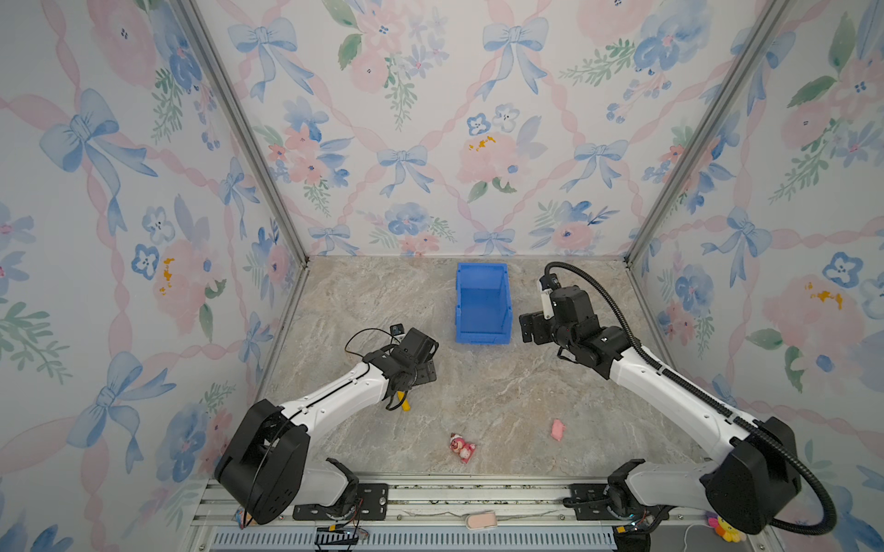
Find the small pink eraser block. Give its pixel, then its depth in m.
(558, 428), 0.837 m
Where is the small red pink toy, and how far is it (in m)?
(465, 450), 0.795 m
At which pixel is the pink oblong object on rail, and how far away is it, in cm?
(481, 520), 71.3 cm
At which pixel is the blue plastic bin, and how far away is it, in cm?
(477, 284), 111.2 cm
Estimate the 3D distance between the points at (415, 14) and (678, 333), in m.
1.079
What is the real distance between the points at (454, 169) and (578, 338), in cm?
62.8
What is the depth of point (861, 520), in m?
0.566
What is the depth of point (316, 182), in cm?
103.0
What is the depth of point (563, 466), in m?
0.807
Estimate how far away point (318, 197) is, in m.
1.071
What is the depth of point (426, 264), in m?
1.207
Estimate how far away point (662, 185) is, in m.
1.031
